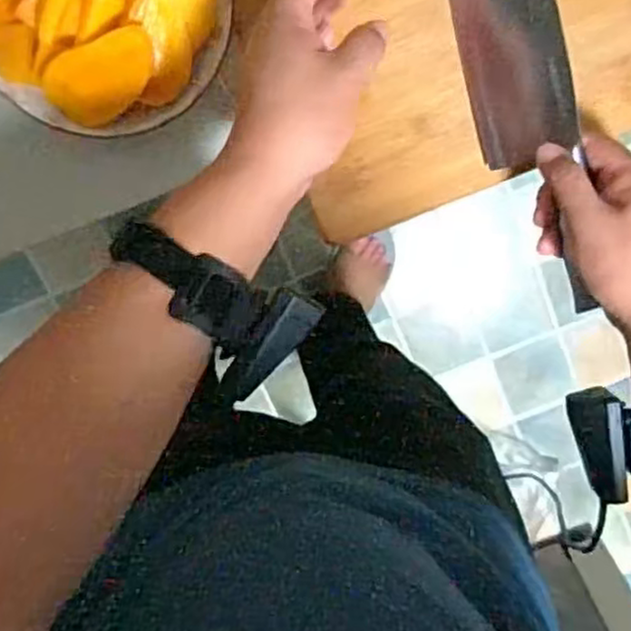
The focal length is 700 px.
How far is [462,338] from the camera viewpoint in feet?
4.658

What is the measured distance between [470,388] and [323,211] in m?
0.999

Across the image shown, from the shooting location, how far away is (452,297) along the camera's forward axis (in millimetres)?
1402

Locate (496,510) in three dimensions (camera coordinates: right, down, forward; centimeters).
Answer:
(16.0, 16.8, 60.9)

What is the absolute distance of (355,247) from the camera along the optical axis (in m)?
1.318

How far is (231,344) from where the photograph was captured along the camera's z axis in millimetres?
388

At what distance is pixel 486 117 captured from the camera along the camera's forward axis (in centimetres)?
49.5

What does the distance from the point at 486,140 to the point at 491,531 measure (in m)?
0.315

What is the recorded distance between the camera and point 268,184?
1.250 feet

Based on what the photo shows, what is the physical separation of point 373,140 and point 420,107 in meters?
0.042

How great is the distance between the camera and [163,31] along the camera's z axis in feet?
1.517

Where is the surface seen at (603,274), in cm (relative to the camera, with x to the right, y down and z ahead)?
(18.1, -2.7, 42.1)

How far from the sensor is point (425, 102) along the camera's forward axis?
493 millimetres

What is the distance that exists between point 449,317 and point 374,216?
0.936 meters

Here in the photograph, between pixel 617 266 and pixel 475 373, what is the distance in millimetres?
1033

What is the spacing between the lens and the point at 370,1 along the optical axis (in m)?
0.474

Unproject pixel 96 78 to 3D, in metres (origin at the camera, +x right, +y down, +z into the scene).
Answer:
(-0.145, -0.161, 0.477)
